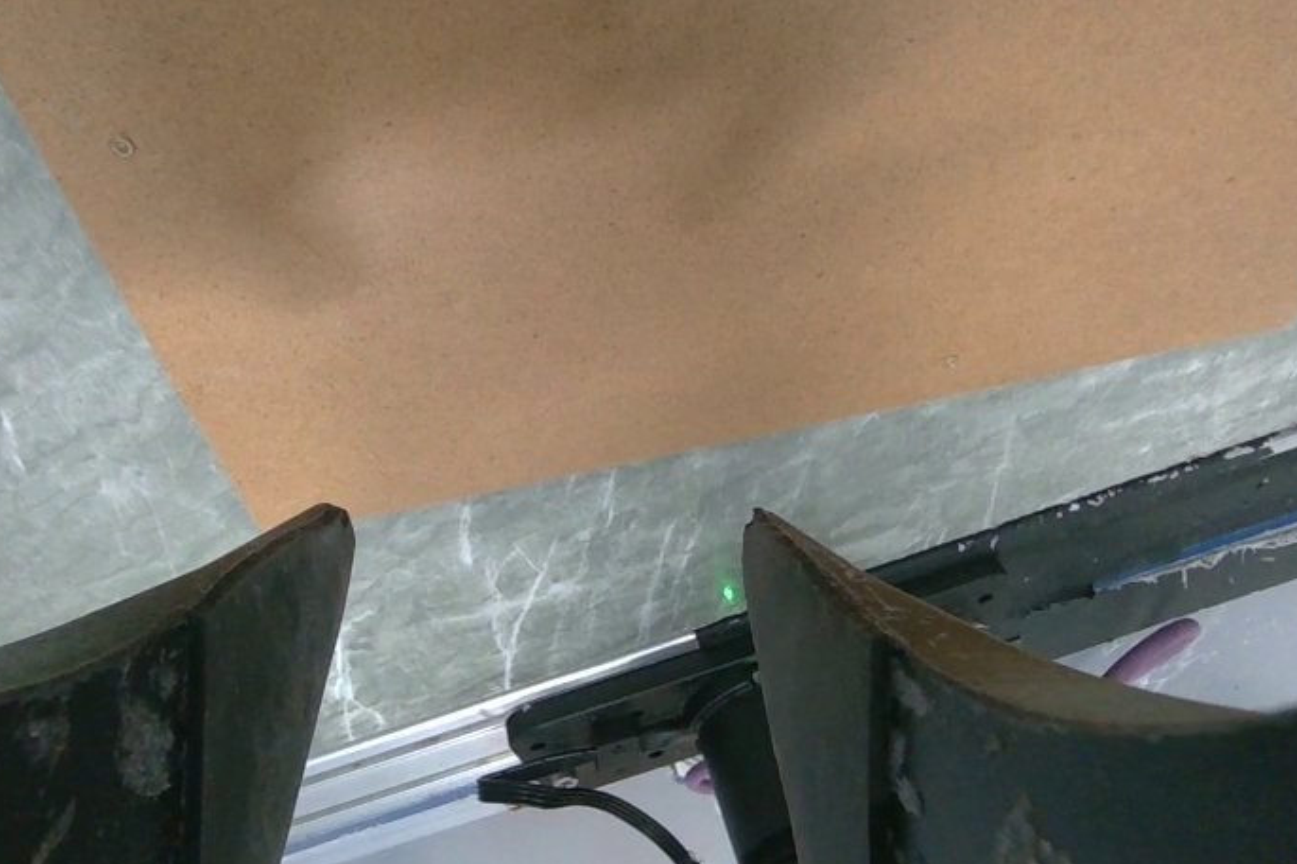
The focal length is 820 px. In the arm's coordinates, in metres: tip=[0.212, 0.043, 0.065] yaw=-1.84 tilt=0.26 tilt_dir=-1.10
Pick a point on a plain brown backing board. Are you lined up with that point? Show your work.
Plain brown backing board: pixel (536, 224)
Going straight down, the gripper lands at: (503, 334)
Error right in the image ≈ 0.008 m
Error up in the image ≈ 0.028 m
Image right, in the arm's axes = (cos(yaw), sin(yaw)) = (cos(-1.84), sin(-1.84)) = (-0.266, -0.964)
Image up, in the arm's axes = (-sin(yaw), cos(yaw)) = (0.964, -0.266)
Move = error right × image right + error up × image up = 0.008 × (-0.266, -0.964) + 0.028 × (0.964, -0.266) = (0.025, -0.015) m
Goal = tip + move = (0.212, 0.043) + (0.025, -0.015) = (0.237, 0.028) m
Distance to move = √(0.025² + (-0.015)²) = 0.029 m
Lined up (within 0.02 m)? 0.029 ≥ 0.02, so no
